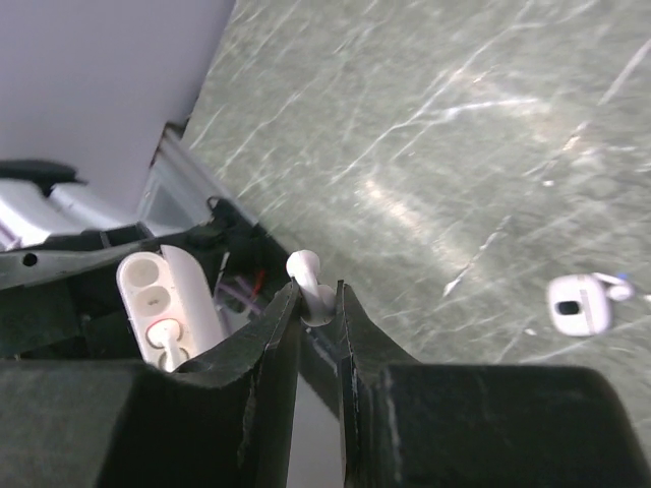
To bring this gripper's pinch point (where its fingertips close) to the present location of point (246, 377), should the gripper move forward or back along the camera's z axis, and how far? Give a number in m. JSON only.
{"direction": "back", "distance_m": 0.085}

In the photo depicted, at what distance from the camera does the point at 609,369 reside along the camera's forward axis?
349mm

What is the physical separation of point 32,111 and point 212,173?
0.252m

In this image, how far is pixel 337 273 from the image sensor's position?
512 millimetres

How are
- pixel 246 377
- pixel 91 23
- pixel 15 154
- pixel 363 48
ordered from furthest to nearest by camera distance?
1. pixel 15 154
2. pixel 91 23
3. pixel 363 48
4. pixel 246 377

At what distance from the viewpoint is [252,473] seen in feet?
0.232

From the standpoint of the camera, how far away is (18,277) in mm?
220

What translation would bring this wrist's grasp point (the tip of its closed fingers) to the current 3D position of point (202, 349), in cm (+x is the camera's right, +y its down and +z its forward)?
(-5.5, 3.2, 3.6)

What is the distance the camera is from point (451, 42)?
417mm

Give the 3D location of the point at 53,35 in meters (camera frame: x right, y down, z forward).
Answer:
(-0.358, -0.265, 0.507)

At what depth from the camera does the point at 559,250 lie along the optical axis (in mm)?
368

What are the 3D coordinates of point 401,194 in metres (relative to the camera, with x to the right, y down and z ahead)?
(0.078, -0.054, 0.457)

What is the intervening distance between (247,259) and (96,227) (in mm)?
191

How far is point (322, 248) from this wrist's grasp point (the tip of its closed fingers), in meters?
0.375

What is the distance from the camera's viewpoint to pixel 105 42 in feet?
1.803

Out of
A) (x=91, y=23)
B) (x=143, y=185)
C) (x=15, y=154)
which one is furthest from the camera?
(x=143, y=185)

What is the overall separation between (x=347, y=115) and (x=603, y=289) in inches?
12.97

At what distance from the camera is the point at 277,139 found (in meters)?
0.561

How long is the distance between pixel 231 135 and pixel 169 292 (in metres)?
0.472

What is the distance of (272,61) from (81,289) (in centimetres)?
42.4

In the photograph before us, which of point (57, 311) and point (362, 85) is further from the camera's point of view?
point (362, 85)

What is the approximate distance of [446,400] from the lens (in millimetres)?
32

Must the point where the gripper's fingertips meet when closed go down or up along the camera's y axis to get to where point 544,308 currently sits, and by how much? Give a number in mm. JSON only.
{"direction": "down", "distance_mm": 45}

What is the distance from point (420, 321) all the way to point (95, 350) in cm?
31.9

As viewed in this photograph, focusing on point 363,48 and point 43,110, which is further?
point 43,110

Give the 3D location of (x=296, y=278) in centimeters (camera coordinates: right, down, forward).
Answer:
(-1.3, 1.3, 14.5)
